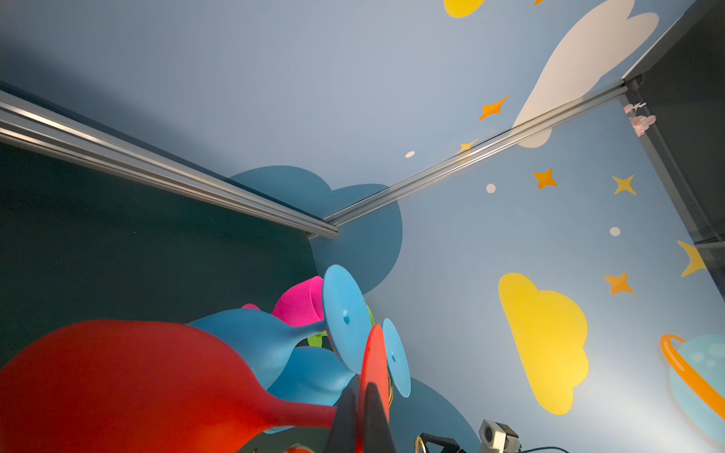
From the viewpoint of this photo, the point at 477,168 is 748 millimetres away.
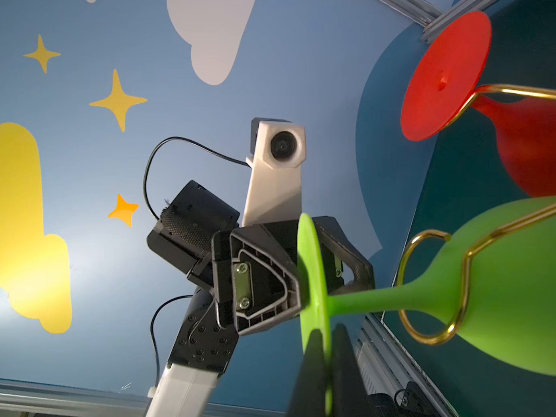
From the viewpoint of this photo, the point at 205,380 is 310 millimetres away.
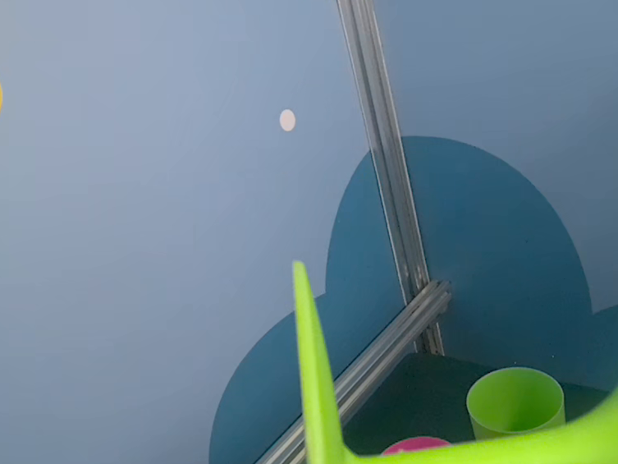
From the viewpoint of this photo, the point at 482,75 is 678 millimetres away.
